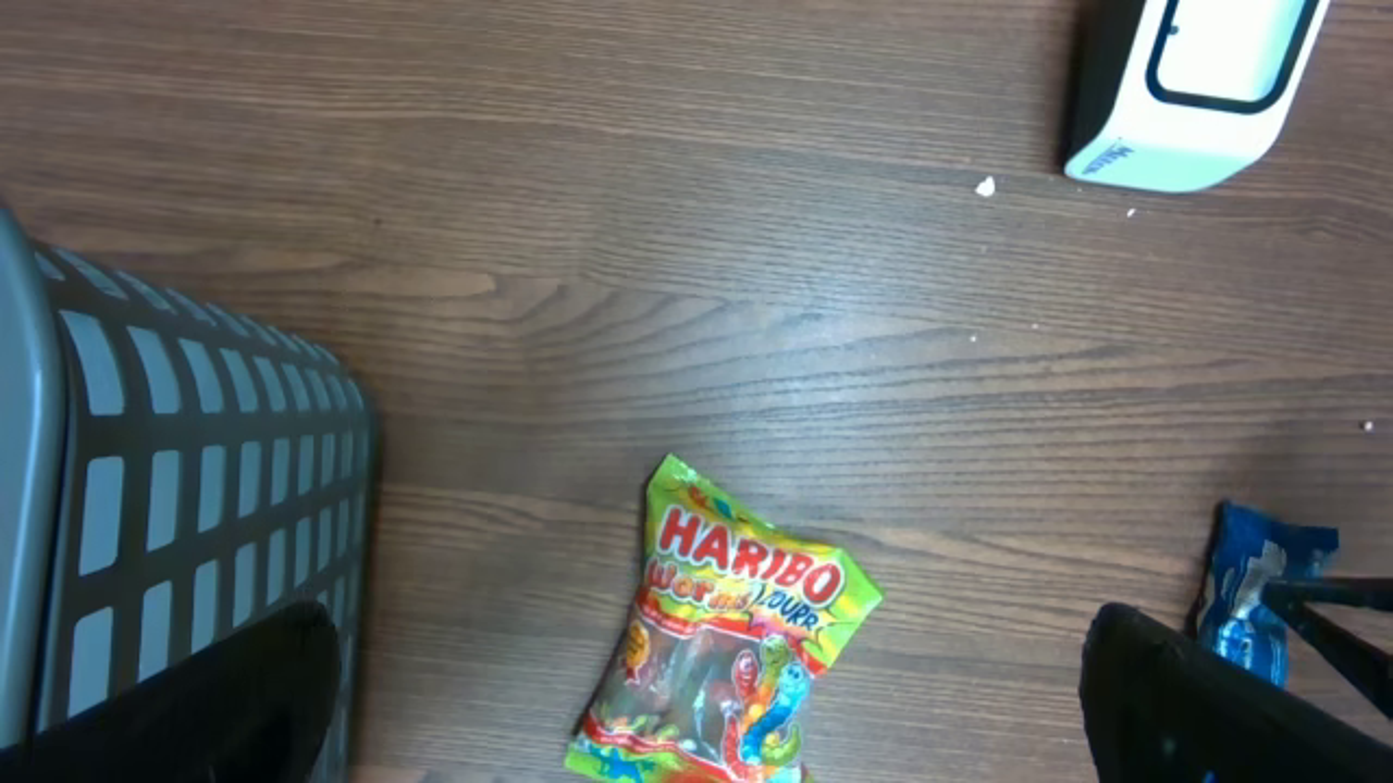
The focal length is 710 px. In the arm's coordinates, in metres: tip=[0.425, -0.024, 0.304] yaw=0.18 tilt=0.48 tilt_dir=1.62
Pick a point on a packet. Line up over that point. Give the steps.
Packet: at (756, 599)
Going straight down, the gripper lands at: (662, 463)
Offset right in the picture ≈ 0.050 m
Offset up in the picture ≈ -0.069 m
Picture right, in the arm's axes = (cos(yaw), sin(yaw)) = (cos(0.18), sin(0.18)) = (0.984, 0.179)
Picture up, in the arm's axes = (-sin(yaw), cos(yaw)) = (-0.179, 0.984)
Move = offset right × picture right + offset up × picture up = 0.050 × (0.984, 0.179) + (-0.069) × (-0.179, 0.984) = (0.062, -0.059) m
Target = tip + move = (0.425, -0.024) + (0.062, -0.059) = (0.487, -0.083) m
Length of the move = √(0.062² + (-0.059)²) = 0.086 m
Lined up before the move (within 0.02 m)? 0.086 ≥ 0.02, so no
